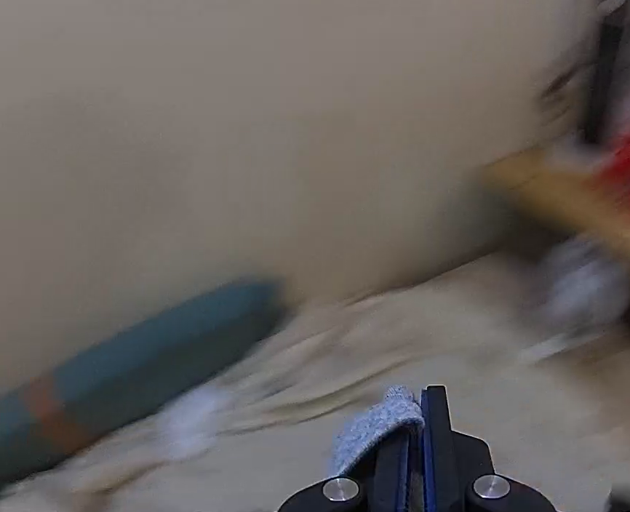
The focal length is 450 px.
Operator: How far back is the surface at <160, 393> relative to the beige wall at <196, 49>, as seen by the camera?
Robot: Around 16.9 cm, I think.
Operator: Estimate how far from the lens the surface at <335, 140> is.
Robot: I'd say 81.8 cm.
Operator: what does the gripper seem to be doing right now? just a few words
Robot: holding a bit of speckled cloth
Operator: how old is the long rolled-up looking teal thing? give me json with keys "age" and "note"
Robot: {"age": null, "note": "can't tell its age from a photo"}
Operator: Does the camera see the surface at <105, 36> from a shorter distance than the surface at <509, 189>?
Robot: Yes
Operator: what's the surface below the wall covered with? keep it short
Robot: rumpled cream-colored fabric
